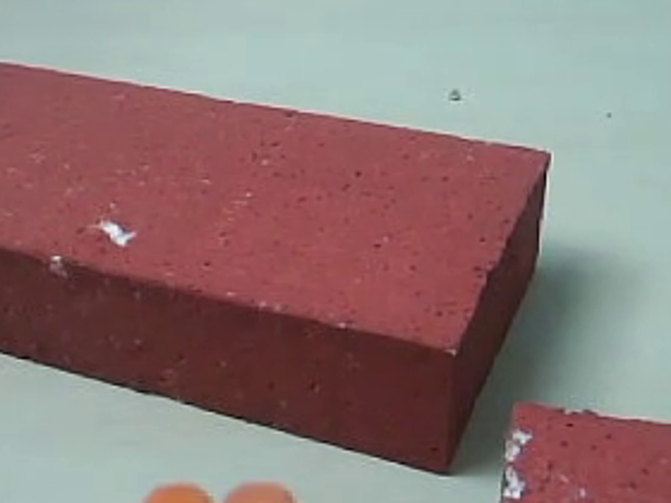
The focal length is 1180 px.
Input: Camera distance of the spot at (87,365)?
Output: ~394 mm
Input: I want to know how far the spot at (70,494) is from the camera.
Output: ~352 mm
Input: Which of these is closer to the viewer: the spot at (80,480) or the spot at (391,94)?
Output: the spot at (80,480)
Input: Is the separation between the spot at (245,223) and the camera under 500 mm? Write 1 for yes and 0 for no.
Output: 1
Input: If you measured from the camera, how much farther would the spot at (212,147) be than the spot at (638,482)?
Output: ~140 mm
